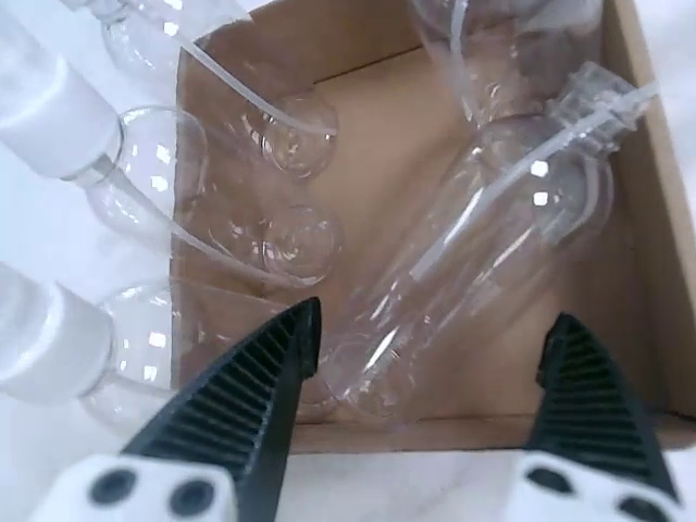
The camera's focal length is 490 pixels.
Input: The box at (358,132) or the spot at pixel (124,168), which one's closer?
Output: spot at pixel (124,168)
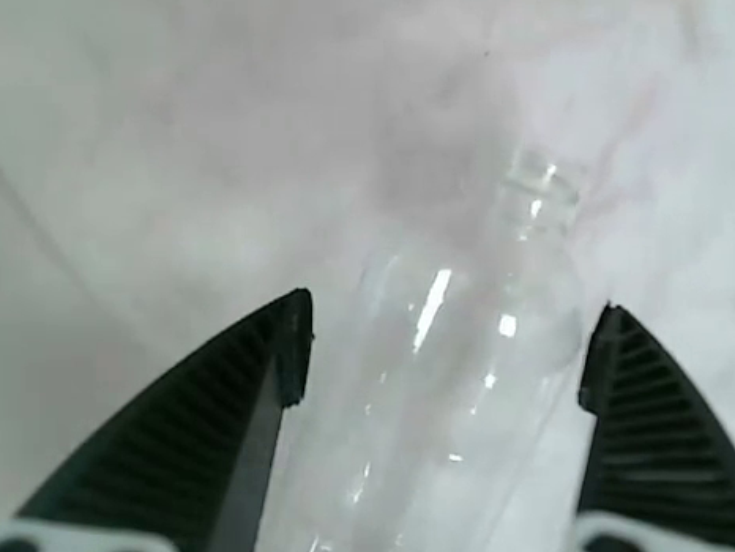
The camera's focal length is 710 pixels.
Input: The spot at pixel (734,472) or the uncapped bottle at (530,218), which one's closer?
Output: spot at pixel (734,472)
